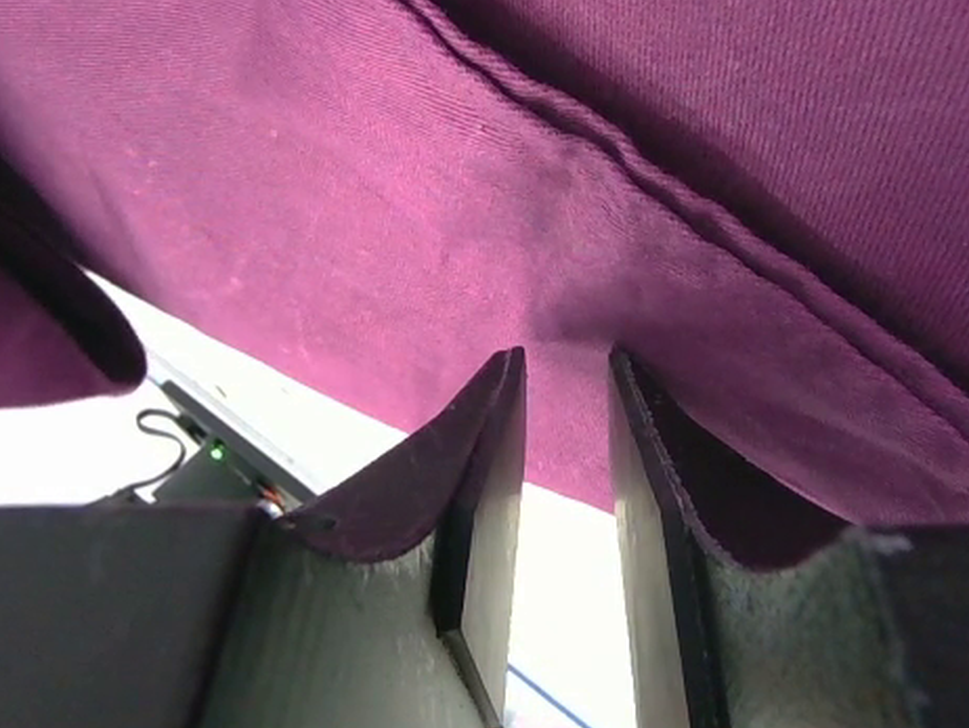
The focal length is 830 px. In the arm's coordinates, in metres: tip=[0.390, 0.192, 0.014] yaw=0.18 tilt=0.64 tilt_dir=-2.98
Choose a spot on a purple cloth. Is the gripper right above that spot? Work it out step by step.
Purple cloth: pixel (798, 74)
Where the gripper would land: (571, 359)
Offset right in the image ≈ 0.028 m
Offset up in the image ≈ 0.074 m
Image right, in the arm's axes = (cos(yaw), sin(yaw)) = (cos(0.18), sin(0.18)) = (0.984, 0.179)
Image up, in the arm's axes = (-sin(yaw), cos(yaw)) = (-0.179, 0.984)
Move = offset right * image right + offset up * image up = 0.028 * (0.984, 0.179) + 0.074 * (-0.179, 0.984) = (0.014, 0.078) m
Target = tip + move = (0.390, 0.192) + (0.014, 0.078) = (0.404, 0.270) m
Length of the move = sqrt(0.014^2 + 0.078^2) = 0.079 m
Lined up (within 0.02 m)? 0.079 >= 0.02, so no
